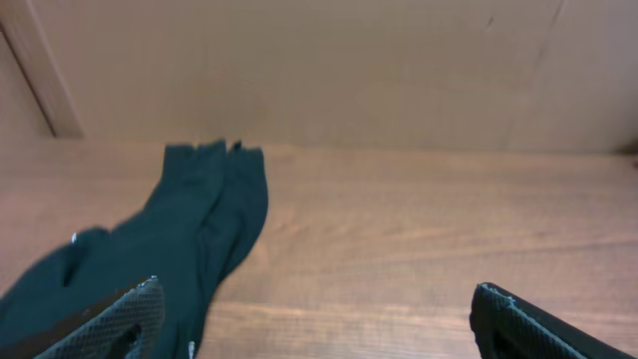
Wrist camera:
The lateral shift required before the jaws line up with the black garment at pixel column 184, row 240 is 141 millimeters to the left.
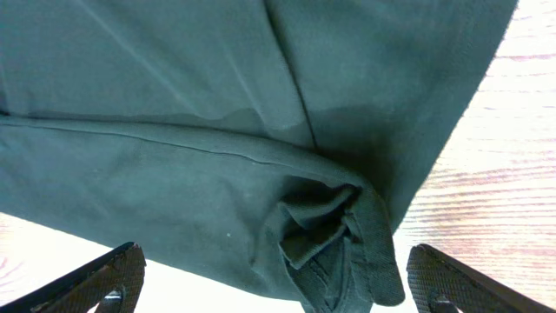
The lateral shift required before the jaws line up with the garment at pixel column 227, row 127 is 37 millimeters to the left.
